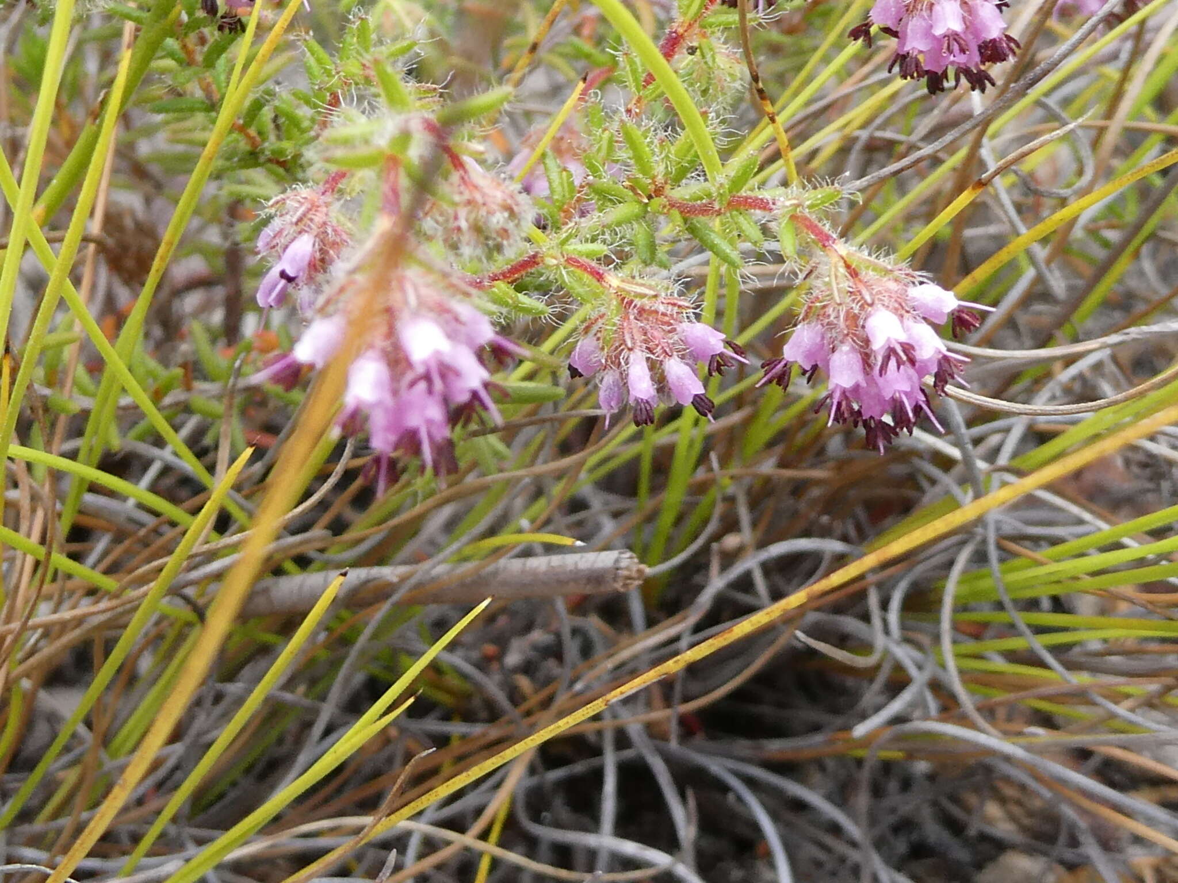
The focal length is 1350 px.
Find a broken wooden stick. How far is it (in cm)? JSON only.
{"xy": [459, 589], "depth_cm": 19.2}
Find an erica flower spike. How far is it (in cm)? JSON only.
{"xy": [874, 342], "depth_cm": 14.6}
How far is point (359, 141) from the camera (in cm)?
13.0
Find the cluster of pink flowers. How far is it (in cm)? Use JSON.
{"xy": [404, 319], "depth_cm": 12.4}
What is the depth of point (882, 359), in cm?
15.0
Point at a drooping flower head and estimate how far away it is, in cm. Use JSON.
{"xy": [408, 366], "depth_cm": 12.7}
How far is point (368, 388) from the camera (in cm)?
12.2
